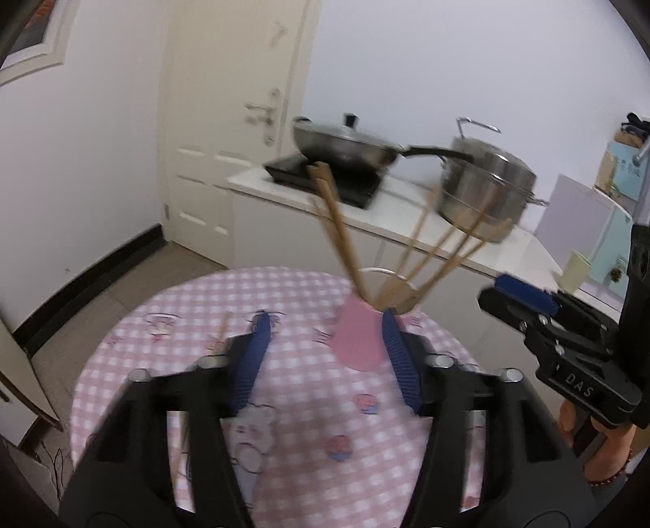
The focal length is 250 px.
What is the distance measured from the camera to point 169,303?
1.023 ft

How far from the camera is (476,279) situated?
1.559 ft

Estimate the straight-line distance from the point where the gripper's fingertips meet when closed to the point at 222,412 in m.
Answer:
0.08

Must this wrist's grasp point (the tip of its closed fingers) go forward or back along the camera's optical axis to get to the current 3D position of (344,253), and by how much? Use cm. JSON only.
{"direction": "forward", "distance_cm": 9.5}

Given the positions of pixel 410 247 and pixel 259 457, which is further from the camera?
pixel 410 247

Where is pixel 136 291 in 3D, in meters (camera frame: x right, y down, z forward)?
(-1.071, 0.231, 1.103)

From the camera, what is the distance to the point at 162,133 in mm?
1143

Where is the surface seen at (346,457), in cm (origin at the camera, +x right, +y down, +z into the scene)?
(2.0, 21.1, 19.0)

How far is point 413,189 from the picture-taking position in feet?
2.71

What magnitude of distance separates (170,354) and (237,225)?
417mm

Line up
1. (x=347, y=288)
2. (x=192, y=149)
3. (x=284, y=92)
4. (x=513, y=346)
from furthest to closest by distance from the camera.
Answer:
(x=192, y=149) → (x=284, y=92) → (x=513, y=346) → (x=347, y=288)

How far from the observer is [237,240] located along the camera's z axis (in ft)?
2.10

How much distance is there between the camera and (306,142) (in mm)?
594

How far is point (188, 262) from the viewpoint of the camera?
4.612ft

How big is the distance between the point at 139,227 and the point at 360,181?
1.49 meters

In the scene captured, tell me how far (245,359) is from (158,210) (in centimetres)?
177.9

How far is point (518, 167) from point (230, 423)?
0.72 meters

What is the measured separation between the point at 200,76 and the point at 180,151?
443 millimetres

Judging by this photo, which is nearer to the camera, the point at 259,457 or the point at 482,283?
the point at 259,457

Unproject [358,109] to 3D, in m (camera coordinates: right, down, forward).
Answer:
(0.118, -0.523, 0.825)

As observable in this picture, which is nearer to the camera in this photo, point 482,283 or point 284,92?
point 482,283

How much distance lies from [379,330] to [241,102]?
1104 millimetres

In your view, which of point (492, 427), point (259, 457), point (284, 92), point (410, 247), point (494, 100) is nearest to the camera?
point (492, 427)

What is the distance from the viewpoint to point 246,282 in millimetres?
387

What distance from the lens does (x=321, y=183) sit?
0.19m

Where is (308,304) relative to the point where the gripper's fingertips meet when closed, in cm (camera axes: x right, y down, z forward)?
(-2.8, 4.7, 24.3)

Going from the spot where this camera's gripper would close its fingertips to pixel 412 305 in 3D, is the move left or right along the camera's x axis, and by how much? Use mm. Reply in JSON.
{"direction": "right", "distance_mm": 94}
